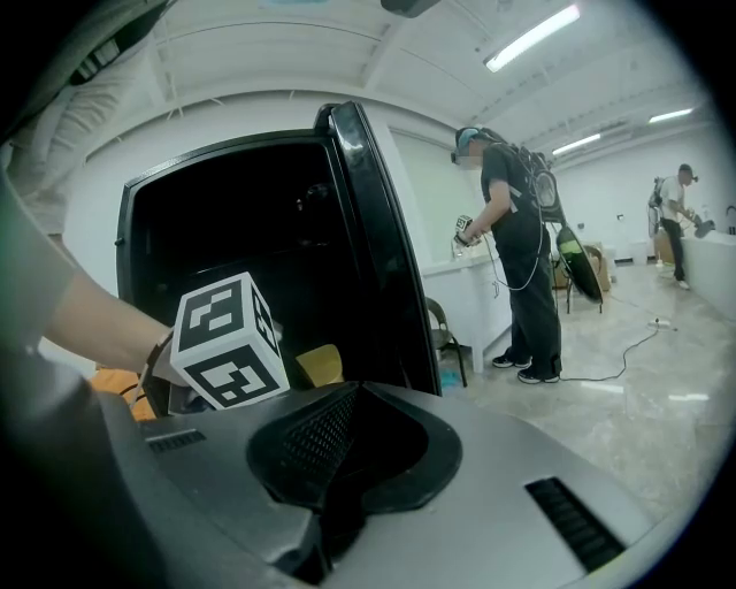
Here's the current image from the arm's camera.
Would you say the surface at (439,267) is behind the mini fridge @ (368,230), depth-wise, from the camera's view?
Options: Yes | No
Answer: Yes
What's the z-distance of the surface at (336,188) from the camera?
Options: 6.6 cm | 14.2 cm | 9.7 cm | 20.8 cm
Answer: 20.8 cm
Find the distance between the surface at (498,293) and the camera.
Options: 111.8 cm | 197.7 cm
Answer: 111.8 cm
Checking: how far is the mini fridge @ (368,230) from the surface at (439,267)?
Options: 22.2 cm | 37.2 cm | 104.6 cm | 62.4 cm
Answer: 104.6 cm
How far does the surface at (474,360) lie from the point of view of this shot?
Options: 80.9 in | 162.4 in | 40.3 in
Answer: 40.3 in
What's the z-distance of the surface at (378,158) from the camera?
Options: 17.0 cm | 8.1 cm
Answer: 17.0 cm
